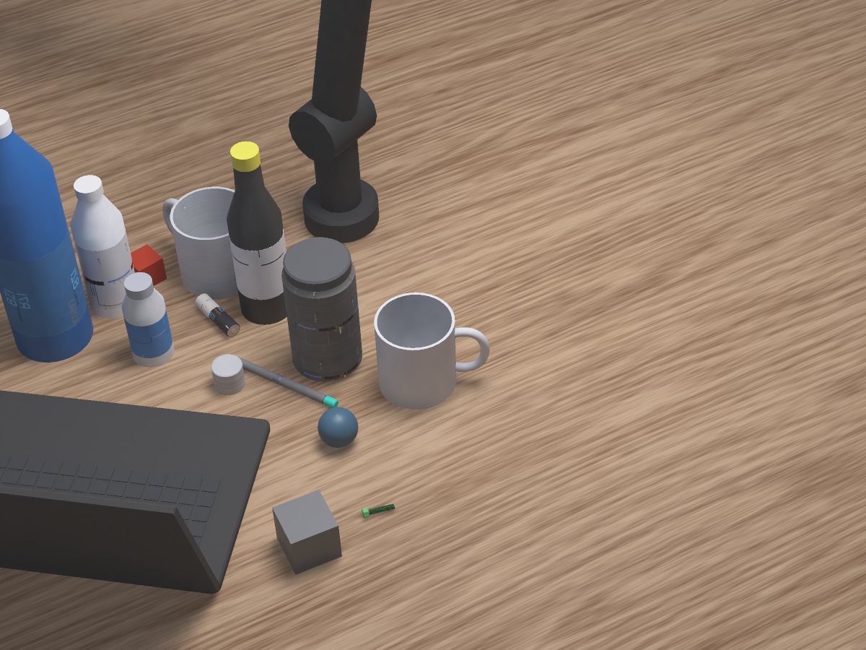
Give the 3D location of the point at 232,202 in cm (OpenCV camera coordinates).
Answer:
(-21.6, -13.2, 174.3)

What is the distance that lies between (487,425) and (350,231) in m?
0.33

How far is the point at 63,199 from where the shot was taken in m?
2.01

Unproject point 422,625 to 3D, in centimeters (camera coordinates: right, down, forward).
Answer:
(-1.0, 28.9, 155.1)

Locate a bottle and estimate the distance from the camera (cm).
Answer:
(101,248), 177.9 cm

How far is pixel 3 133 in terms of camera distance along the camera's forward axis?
1620mm

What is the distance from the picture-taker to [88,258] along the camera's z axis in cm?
179.2

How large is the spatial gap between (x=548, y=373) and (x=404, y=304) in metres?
0.18

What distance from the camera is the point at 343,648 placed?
1.54 metres

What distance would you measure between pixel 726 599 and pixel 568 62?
2.873 feet

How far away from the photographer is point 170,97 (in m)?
2.15

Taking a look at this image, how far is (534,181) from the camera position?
6.576 feet

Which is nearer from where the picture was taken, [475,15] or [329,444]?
[329,444]

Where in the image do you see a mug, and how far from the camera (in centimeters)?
(424, 365), 169.8 centimeters

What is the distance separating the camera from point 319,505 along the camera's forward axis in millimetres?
1594

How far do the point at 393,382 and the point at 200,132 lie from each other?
54.5cm

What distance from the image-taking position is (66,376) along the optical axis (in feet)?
5.89

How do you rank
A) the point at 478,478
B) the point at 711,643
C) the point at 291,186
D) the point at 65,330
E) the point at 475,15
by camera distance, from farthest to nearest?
1. the point at 475,15
2. the point at 291,186
3. the point at 65,330
4. the point at 478,478
5. the point at 711,643

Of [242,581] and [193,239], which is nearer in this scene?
[242,581]
